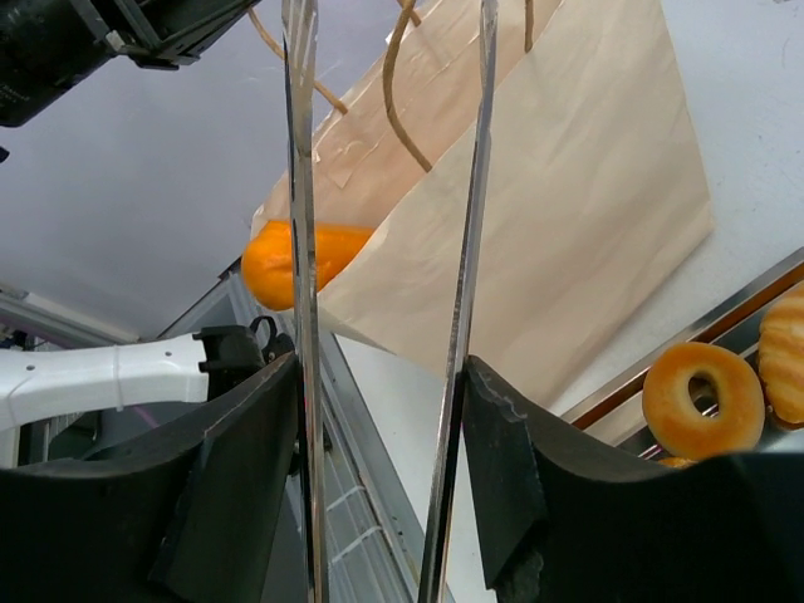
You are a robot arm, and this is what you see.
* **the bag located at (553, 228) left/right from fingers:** Right: 106 mm.
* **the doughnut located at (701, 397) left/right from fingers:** Right: 244 mm.
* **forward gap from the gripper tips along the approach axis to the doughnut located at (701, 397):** 111 mm.
